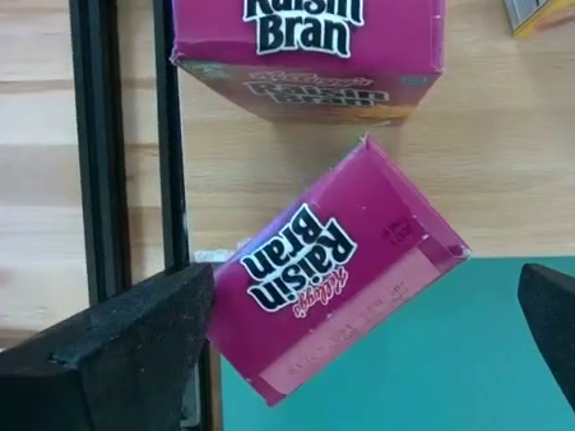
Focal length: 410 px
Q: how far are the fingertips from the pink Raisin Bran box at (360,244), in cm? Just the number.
1.1
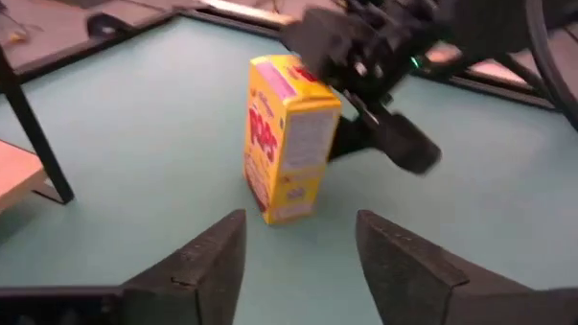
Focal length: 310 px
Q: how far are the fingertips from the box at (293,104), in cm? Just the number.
10.7
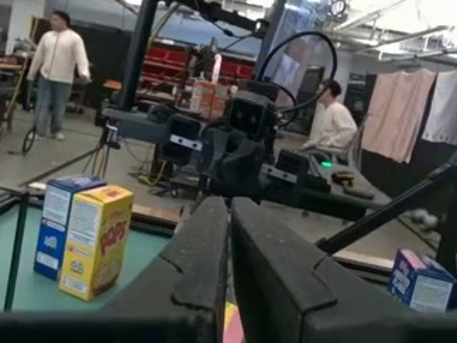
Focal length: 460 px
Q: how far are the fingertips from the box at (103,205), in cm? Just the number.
42.9
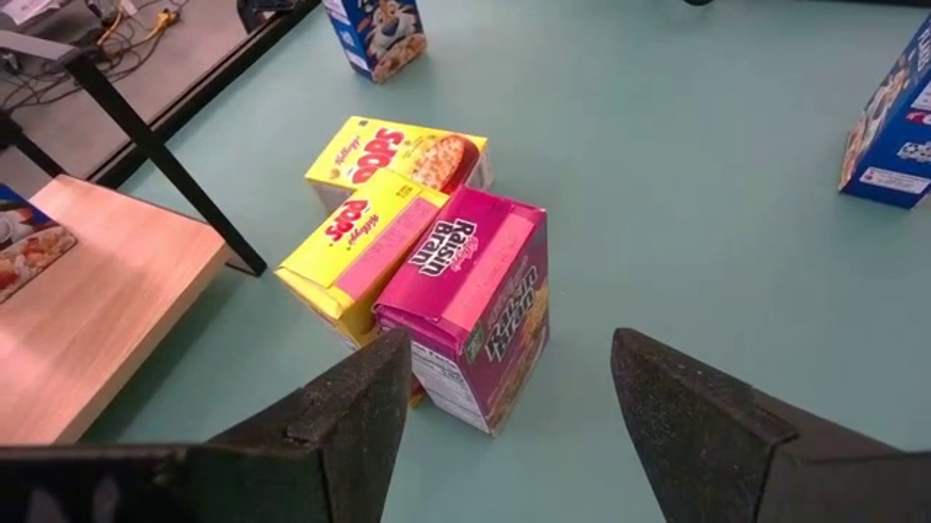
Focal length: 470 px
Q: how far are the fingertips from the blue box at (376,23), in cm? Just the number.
41.4
